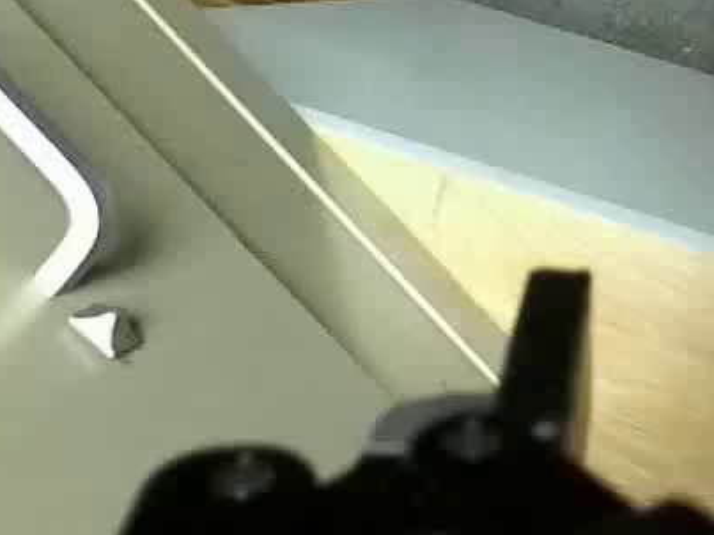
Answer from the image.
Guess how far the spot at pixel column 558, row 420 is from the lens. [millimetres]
125 mm

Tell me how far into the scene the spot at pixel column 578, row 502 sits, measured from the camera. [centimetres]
10.6 cm

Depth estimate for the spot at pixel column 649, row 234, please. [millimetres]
569 mm

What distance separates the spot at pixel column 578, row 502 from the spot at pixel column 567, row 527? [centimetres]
0.6 cm

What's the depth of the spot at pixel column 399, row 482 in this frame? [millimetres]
118 mm

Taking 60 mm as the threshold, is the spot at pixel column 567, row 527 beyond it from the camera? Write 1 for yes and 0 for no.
1

